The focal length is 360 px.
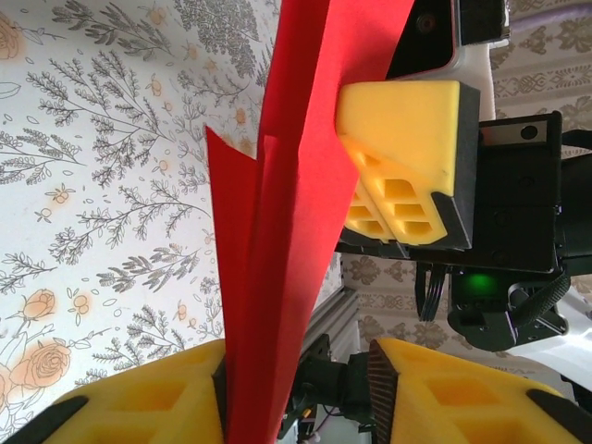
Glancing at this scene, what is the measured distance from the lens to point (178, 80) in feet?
1.11

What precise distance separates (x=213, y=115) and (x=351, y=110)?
320 mm

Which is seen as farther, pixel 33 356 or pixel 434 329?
pixel 434 329

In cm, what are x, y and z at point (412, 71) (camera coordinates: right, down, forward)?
(5.3, -7.0, 16.7)

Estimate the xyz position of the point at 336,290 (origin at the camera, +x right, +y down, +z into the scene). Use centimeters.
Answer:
(7.8, 14.3, 75.5)

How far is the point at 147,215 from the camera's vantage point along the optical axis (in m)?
0.30

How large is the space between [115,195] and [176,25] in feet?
0.58

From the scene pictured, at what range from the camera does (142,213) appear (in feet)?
0.97

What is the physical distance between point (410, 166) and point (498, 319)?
0.20m

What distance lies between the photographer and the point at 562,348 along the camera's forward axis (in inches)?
10.66

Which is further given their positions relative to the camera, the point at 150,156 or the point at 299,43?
the point at 150,156

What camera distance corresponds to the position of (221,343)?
85 mm

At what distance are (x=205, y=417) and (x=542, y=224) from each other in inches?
5.21

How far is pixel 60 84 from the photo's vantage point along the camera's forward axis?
0.24 meters

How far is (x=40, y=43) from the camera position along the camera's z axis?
0.749 feet

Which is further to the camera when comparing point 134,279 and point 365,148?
point 134,279

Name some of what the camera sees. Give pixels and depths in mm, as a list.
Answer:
- paper (277, 277): 76 mm
- small green light (475, 280): 244 mm

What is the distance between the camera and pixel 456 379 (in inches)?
2.72
